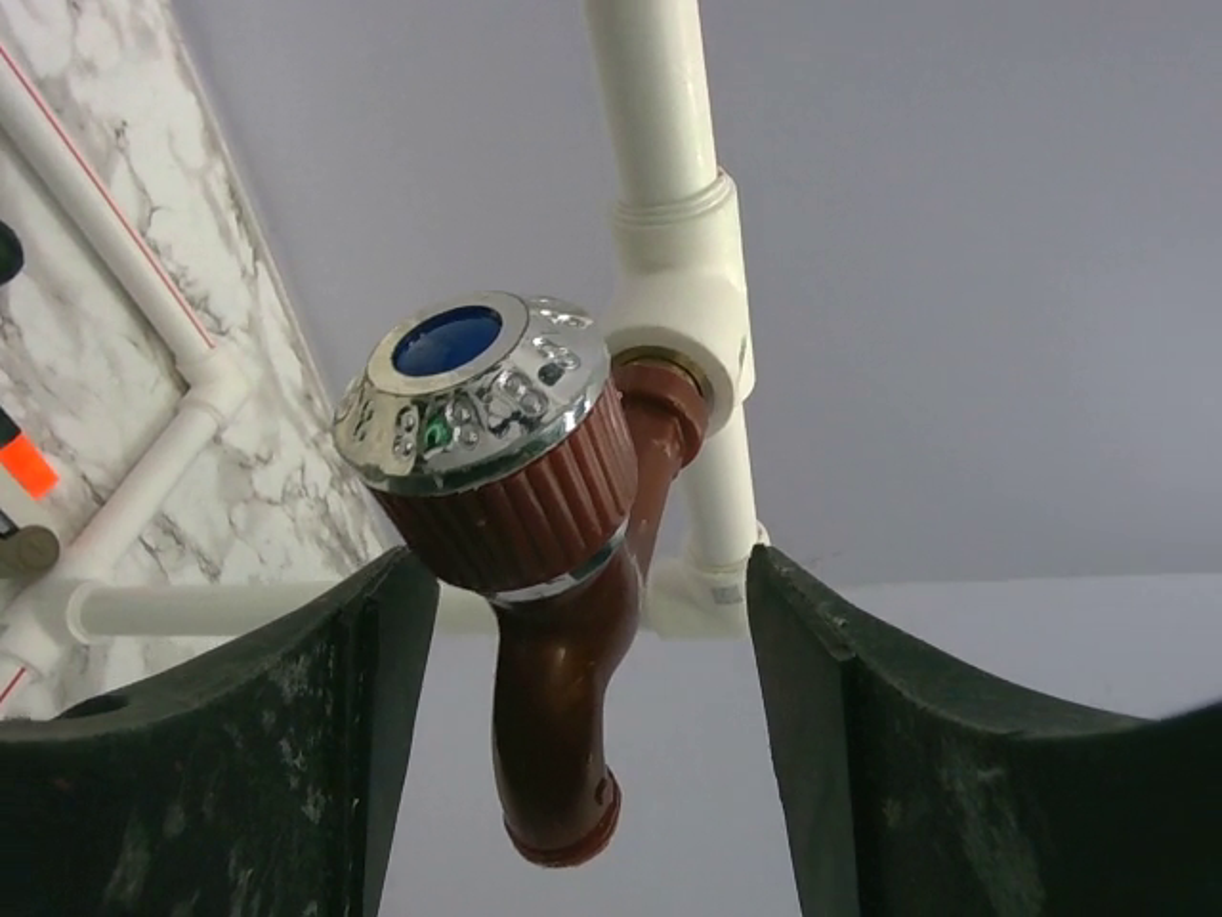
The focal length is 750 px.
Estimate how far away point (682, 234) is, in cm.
17.1
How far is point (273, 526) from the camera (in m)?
0.59
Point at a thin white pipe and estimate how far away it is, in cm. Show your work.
Pixel: (646, 42)
Edges: (604, 105), (706, 93)
Size in pixels = √((706 − 604)² + (105 − 93)²) = 103 px
Real size ≈ 2.2 cm
Depth = focal length × real size / size in pixels = 750 × 2.2 / 103 = 16.0 cm
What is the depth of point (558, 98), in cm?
52.6
